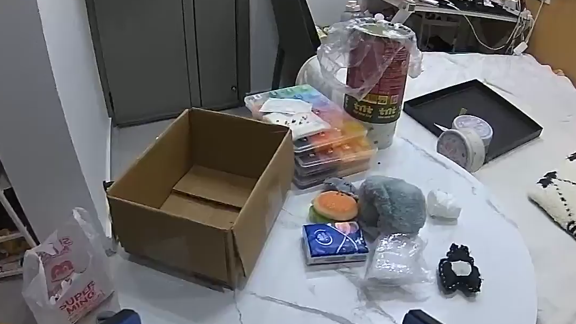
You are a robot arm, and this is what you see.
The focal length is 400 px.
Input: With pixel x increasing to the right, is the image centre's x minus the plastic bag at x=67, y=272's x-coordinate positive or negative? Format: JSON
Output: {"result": "positive"}
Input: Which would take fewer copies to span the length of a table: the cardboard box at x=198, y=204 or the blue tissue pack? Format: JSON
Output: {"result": "the cardboard box"}
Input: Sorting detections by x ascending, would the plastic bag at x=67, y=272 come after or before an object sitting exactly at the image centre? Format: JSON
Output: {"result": "before"}
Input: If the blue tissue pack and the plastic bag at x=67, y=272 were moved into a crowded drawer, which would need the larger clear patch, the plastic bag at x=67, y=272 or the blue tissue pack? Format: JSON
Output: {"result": "the plastic bag"}
